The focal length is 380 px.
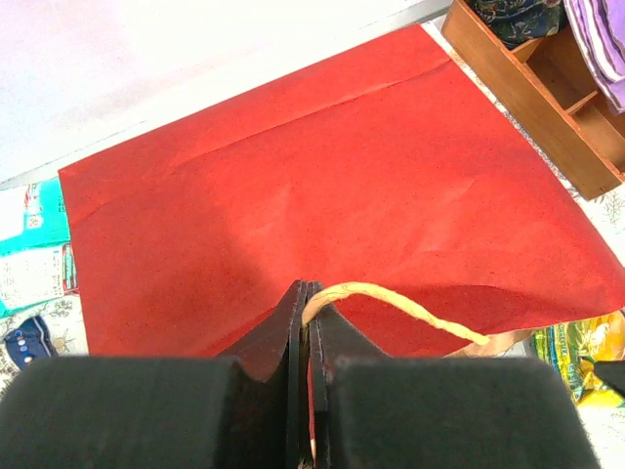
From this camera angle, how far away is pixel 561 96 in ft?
1.429

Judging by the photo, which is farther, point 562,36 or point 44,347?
point 562,36

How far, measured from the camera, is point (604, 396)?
33.3 centimetres

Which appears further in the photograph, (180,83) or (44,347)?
(180,83)

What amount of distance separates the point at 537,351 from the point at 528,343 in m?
0.015

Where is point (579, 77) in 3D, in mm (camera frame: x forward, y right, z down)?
(427, 301, -186)

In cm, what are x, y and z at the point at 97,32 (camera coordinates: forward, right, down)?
(31.4, -18.3, -17.4)

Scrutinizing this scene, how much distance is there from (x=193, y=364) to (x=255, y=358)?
4.3 cm

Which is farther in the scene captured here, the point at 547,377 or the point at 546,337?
the point at 546,337

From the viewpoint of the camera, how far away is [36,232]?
37.7 cm

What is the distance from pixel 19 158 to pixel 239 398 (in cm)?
47.9

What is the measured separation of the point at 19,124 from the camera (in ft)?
1.172

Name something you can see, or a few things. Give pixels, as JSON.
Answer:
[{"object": "red paper", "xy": [294, 187]}]

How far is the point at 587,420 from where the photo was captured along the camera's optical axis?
34.9 centimetres

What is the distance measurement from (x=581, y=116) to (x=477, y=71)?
0.129m

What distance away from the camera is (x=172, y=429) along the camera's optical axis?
30 mm

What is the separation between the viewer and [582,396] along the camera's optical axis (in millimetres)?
335

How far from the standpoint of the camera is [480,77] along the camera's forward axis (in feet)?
1.444
